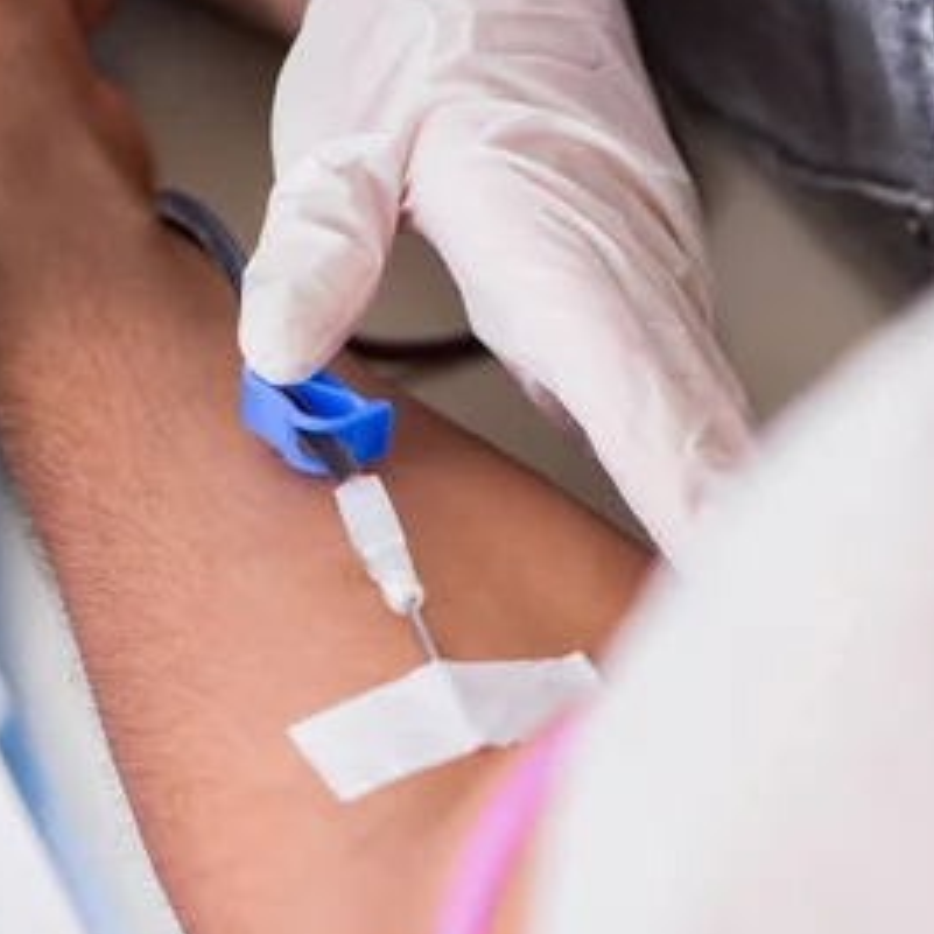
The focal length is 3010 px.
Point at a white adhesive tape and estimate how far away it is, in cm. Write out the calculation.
Position in the image: (439, 718)
Opposite edges: (306, 757), (596, 673)
Apparent size = √((596 − 306)² + (757 − 673)²) = 302 px
True size ≈ 6.2 cm
Depth = focal length × true size ÷ apparent size = 3010 × 6.2 ÷ 302 = 61.8 cm
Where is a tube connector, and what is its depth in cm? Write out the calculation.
Position in the image: (379, 543)
Opposite edges: (351, 480), (414, 613)
Apparent size = √((414 − 351)² + (613 − 480)²) = 147 px
True size ≈ 3.2 cm
Depth = focal length × true size ÷ apparent size = 3010 × 3.2 ÷ 147 = 65.5 cm
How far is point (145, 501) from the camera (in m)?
0.678
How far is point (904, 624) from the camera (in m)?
0.390
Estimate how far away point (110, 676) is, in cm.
66.4
